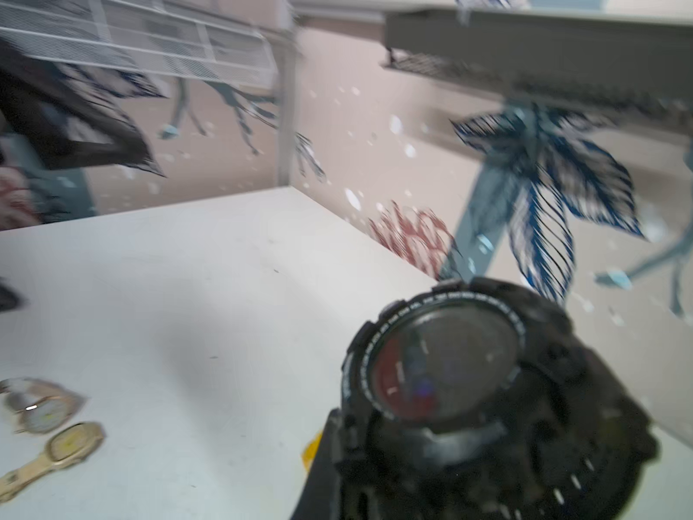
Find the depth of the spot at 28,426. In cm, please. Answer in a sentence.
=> From the viewpoint of this photo, the spot at 28,426 is 28.7 centimetres away.
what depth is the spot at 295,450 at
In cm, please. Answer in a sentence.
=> The depth of the spot at 295,450 is 30.8 centimetres.
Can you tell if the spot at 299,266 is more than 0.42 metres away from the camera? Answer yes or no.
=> yes
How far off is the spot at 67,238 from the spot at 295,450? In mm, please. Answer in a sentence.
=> The distance of the spot at 295,450 from the spot at 67,238 is about 536 millimetres.
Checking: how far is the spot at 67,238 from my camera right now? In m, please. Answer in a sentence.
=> The range from the camera to the spot at 67,238 is 0.525 metres.
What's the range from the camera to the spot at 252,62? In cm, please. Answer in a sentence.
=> The depth of the spot at 252,62 is 65.2 centimetres.
